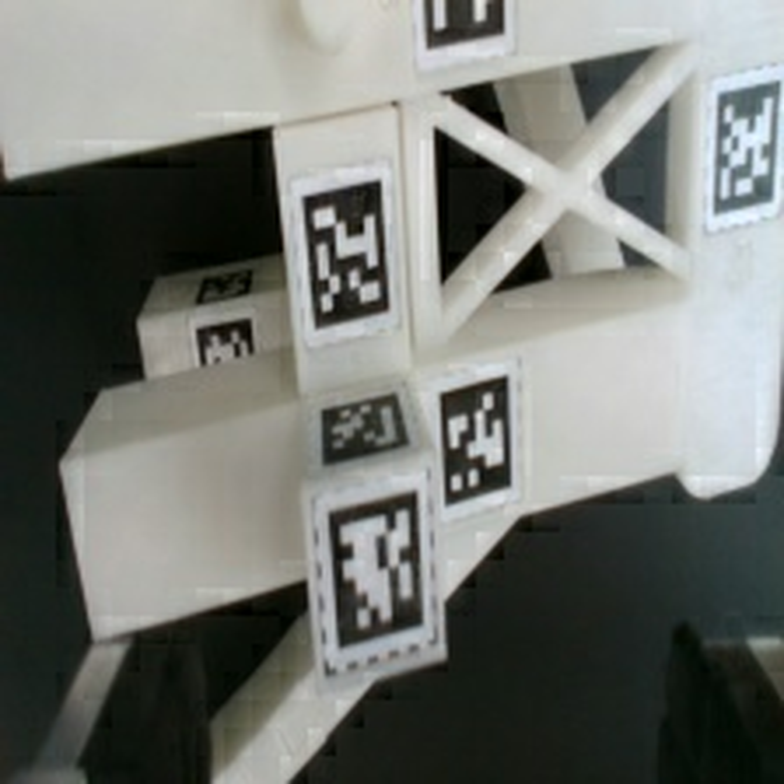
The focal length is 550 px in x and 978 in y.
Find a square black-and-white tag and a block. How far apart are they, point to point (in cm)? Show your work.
Square black-and-white tag: at (743, 127), depth ≈ 15.8 cm
Block: at (376, 600), depth ≈ 12.5 cm
Gap across the image ≈ 12.4 cm
Depth gap = 15.8 − 12.5 = 3.3 cm
Straight-line distance = √(gap across the image² + depth gap²) = √(12.4² + 3.3²) = 12.8 cm
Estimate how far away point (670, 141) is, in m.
0.164
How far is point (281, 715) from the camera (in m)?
0.246
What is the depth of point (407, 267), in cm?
14.6
